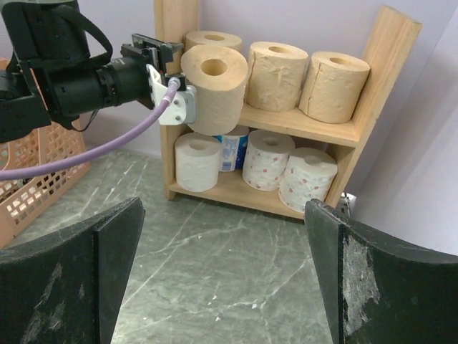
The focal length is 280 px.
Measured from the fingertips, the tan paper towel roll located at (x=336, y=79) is 447 mm away.
